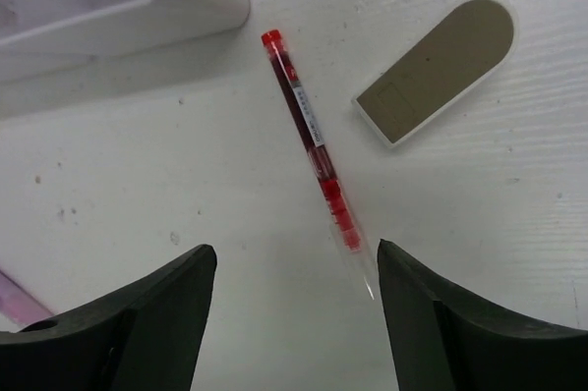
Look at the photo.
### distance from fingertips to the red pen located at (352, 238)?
6.1 cm.

